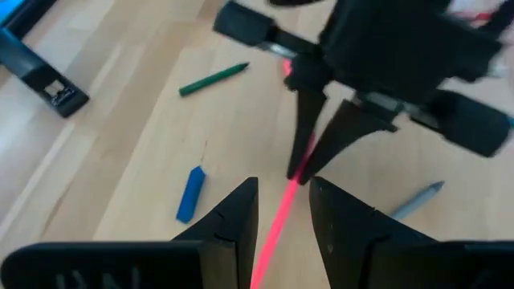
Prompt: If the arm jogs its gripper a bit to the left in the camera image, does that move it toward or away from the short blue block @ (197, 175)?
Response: toward

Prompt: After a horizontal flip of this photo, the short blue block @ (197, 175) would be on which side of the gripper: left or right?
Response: right

